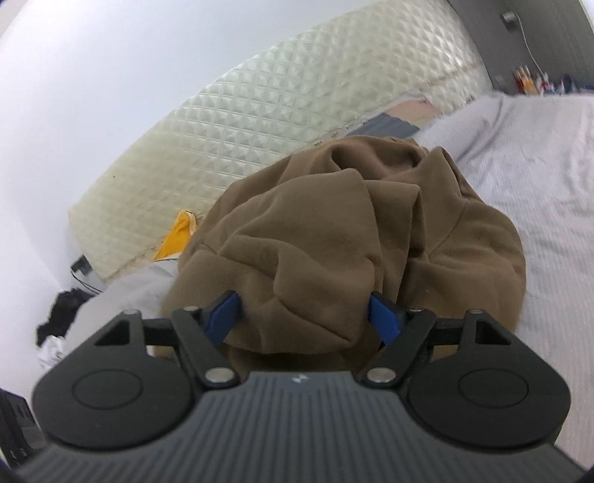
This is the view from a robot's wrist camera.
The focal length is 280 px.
Input: Which object lies further away from the lens, pixel (154, 113) or pixel (166, 268)?
Output: pixel (154, 113)
Input: Which object lies further away from the lens, pixel (385, 435) or pixel (158, 148)?
Output: pixel (158, 148)
Input: Which object lies further away from the lens, pixel (274, 75) or pixel (72, 193)?
Output: pixel (72, 193)
Input: Pixel (307, 11) closer than 40 cm to the lens? Answer yes or no.
Output: No
Input: Work out how far pixel (154, 113) is from pixel (72, 193). I need it in cm. Just the number.
Output: 52.7
